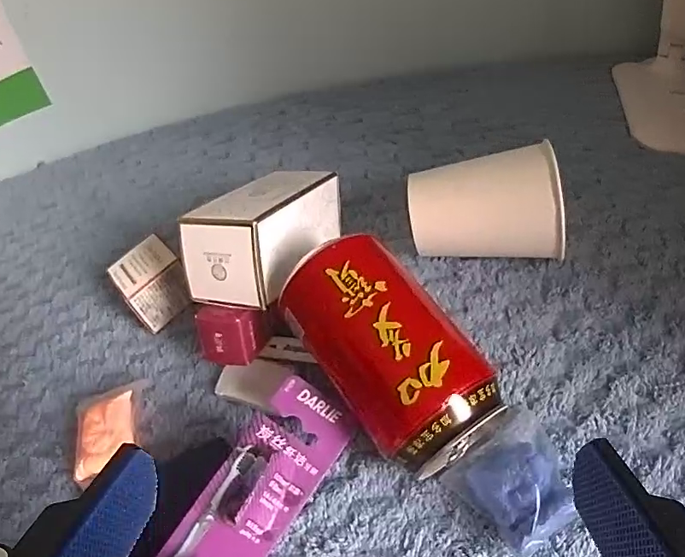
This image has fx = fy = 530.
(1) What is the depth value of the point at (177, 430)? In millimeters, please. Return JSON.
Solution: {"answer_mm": 286}
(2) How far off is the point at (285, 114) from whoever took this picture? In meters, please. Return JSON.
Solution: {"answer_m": 0.473}
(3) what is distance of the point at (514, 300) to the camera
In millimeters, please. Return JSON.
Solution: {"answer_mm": 299}
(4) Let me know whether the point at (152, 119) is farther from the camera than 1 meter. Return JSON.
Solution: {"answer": false}
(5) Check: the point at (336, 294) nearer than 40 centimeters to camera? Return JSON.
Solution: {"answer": true}
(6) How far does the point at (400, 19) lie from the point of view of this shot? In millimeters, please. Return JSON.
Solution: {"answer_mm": 444}
